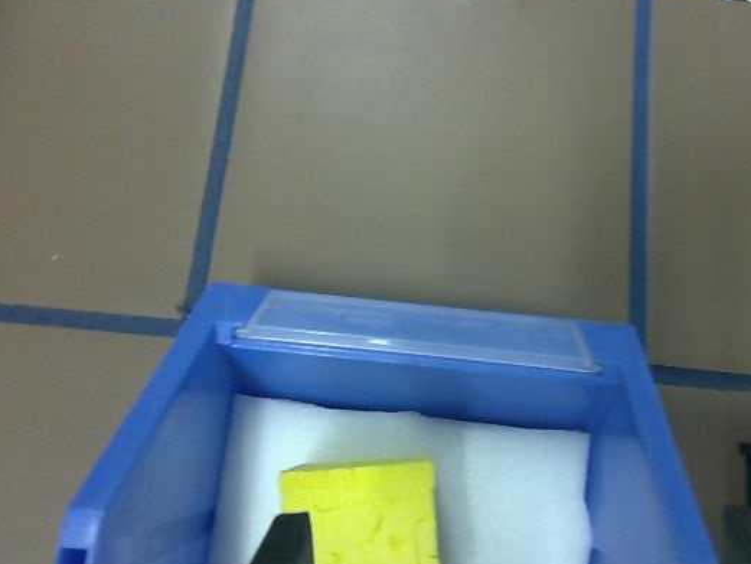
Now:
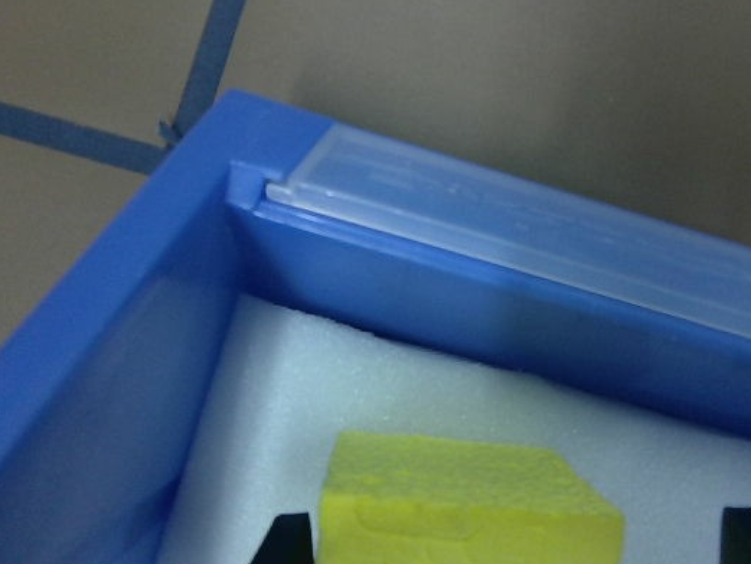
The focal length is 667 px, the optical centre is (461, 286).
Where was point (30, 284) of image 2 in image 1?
[110, 416]
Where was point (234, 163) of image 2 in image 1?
[216, 322]
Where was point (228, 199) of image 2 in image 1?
[216, 341]
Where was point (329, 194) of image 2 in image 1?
[270, 329]
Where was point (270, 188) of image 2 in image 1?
[237, 331]
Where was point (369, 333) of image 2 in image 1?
[312, 404]
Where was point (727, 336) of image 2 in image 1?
[500, 365]
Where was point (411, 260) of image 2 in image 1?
[319, 355]
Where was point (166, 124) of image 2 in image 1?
[180, 305]
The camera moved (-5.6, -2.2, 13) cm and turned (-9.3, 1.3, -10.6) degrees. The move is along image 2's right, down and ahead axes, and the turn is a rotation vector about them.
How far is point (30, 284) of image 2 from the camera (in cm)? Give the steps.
Same point in image 1: (110, 416)
Lens distortion: small
Without the rotation = (110, 416) rotated by (9.3, -1.3, 10.6) degrees = (86, 240)
Parallax in x = 86 − 30 = 56 px
Pixels from centre = 86 − 461 = -375 px
Depth = (focal length × move right − pixels from centre × move ahead) ÷ parallax = (667 × (-5.6) − (-375) × 13) ÷ 56 = (-3735.2 − (-4875)) ÷ 56 = 1139.8 ÷ 56 = 20.4 cm
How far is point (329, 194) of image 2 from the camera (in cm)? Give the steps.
Same point in image 1: (270, 329)
Lens distortion: small
Without the rotation = (270, 329) rotated by (9.3, -1.3, 10.6) degrees = (258, 183)
Parallax in x = 258 − 329 = -71 px
Pixels from centre = 258 − 461 = -203 px
Depth = (focal length × move right − pixels from centre × move ahead) ÷ parallax = (667 × (-5.6) − (-203) × 13) ÷ (-71) = (-3735.2 − (-2639)) ÷ (-71) = -1096.2 ÷ (-71) = 15.4 cm
